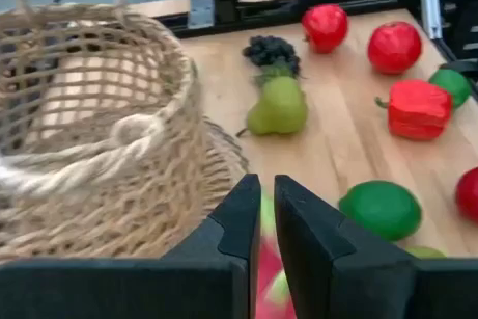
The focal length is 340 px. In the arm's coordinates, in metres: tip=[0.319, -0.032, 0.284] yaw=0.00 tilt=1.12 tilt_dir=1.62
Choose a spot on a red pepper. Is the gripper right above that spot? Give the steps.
Red pepper: at (419, 106)
Spot straight below the gripper: below the picture
Offset right in the picture ≈ 0.206 m
Offset up in the picture ≈ 0.264 m
Picture right, in the arm's axes = (cos(yaw), sin(yaw)) = (cos(0.00), sin(0.00)) = (1.000, 0.000)
Picture up, in the arm's axes = (-sin(yaw), cos(yaw)) = (0.000, 1.000)
Move = offset right × picture right + offset up × picture up = 0.206 × (1.000, 0.000) + 0.264 × (0.000, 1.000) = (0.206, 0.264) m
Goal = tip + move = (0.319, -0.032) + (0.206, 0.264) = (0.525, 0.232) m
Distance to move = √(0.206² + 0.264²) = 0.335 m
Lined up (within 0.02 m)? 0.335 ≥ 0.02, so no
